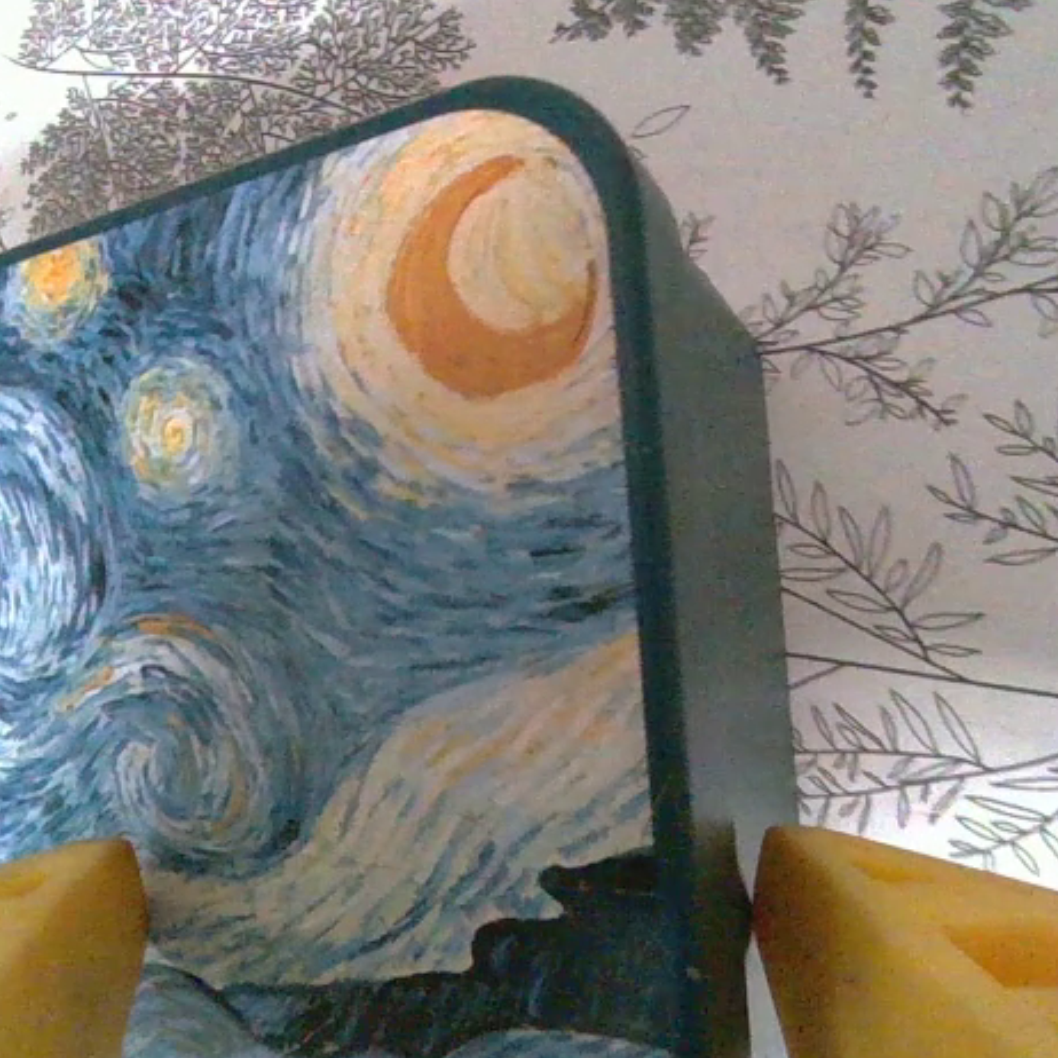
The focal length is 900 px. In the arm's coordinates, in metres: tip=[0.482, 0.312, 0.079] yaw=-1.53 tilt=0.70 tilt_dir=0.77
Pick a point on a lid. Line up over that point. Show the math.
Lid: pixel (273, 562)
Where the gripper would land: (450, 878)
Gap right in the picture ≈ -0.010 m
Gap up in the picture ≈ 0.032 m
Picture right, in the arm's axes = (cos(yaw), sin(yaw)) = (cos(-1.53), sin(-1.53)) = (0.041, -0.999)
Picture up, in the arm's axes = (-sin(yaw), cos(yaw)) = (0.999, 0.041)
Move = gap right × picture right + gap up × picture up = -0.010 × (0.041, -0.999) + 0.032 × (0.999, 0.041) = (0.032, 0.011) m
Target = tip + move = (0.482, 0.312) + (0.032, 0.011) = (0.514, 0.323) m
Length of the move = √(0.032² + 0.011²) = 0.034 m
Lined up before moving (within 0.02 m)? 0.034 ≥ 0.02, so no
